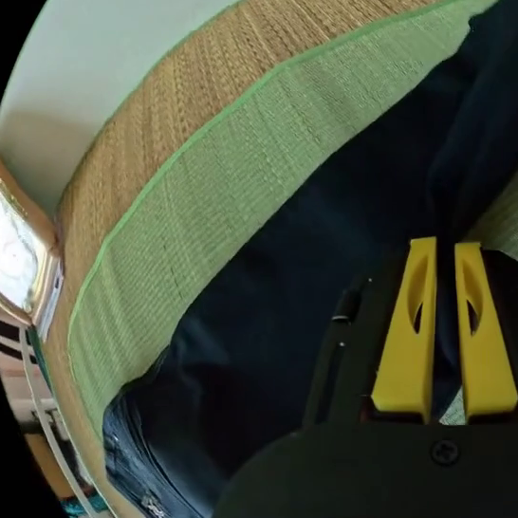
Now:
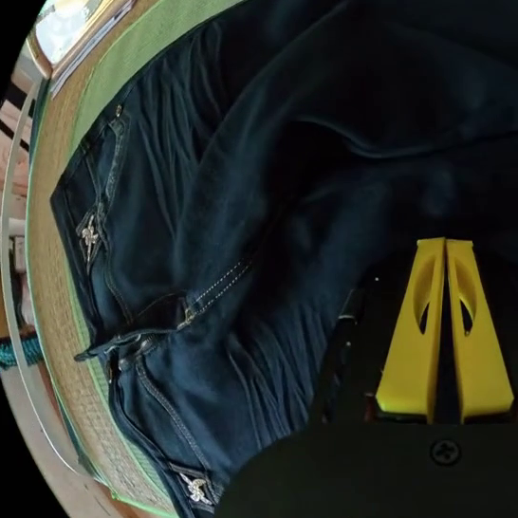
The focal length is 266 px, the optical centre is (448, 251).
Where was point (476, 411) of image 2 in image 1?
on the gripper
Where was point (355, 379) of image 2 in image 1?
on the gripper
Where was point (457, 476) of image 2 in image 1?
on the gripper
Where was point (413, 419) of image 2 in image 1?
on the gripper
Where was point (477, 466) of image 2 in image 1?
on the gripper
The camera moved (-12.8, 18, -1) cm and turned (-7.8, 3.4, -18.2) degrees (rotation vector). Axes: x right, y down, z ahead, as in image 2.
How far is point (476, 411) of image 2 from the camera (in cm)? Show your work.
Match in image 1: it moves with the camera, so can't triangulate
Depth by eye ≈ 6.1 cm
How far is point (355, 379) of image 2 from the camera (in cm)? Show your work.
Match in image 1: it moves with the camera, so can't triangulate
Depth by eye ≈ 6.5 cm
